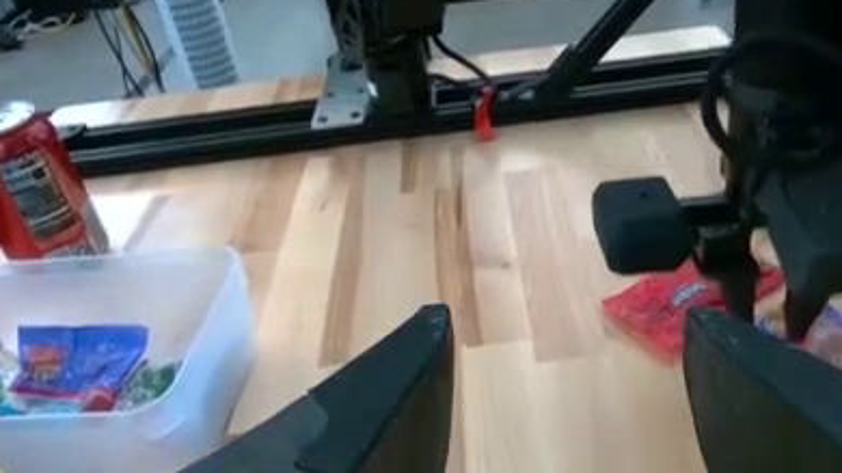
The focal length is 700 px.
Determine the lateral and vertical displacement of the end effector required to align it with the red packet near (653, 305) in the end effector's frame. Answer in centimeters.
Right 8 centimeters, down 15 centimeters.
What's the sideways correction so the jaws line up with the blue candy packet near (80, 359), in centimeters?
Left 26 centimeters.
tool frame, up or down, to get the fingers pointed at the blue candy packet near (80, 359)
Down.
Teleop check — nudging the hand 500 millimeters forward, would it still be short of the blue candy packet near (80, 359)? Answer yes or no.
No.
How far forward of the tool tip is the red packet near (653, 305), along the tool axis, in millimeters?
292 millimeters.
